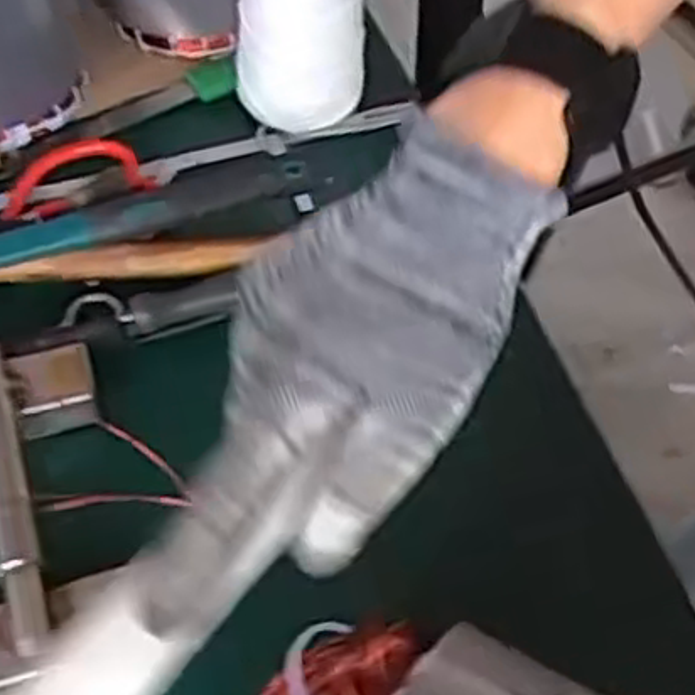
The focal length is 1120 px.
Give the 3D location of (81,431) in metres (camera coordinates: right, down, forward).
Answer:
(-0.142, 0.045, 0.593)

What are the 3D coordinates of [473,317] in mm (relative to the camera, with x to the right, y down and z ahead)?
(37, -9, 334)

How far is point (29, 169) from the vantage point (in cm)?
68.1

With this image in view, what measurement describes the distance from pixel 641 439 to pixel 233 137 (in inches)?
34.50

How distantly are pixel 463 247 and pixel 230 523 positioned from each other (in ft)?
0.348

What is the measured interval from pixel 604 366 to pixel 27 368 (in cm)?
101.3

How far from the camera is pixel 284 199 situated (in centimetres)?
65.2

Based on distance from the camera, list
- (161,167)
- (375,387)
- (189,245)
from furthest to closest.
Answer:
(161,167) > (189,245) > (375,387)

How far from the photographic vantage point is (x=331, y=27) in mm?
660

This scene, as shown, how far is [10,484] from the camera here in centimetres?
52.1

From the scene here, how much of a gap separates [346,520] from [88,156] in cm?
43.0

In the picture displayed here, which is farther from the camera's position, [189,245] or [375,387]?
[189,245]

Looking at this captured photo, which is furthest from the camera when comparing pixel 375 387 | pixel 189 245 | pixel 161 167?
pixel 161 167

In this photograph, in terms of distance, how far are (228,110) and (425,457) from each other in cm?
43.6

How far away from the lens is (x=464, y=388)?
33.4cm

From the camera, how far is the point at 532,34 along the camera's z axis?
334mm

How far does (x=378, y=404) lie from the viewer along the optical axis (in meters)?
0.328

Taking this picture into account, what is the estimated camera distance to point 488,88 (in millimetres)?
343

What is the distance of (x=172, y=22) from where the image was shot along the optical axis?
84.3 centimetres

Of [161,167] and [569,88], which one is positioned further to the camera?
[161,167]

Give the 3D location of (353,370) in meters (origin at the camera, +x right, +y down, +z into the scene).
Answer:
(0.002, 0.007, 0.325)

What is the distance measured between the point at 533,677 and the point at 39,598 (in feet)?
0.768
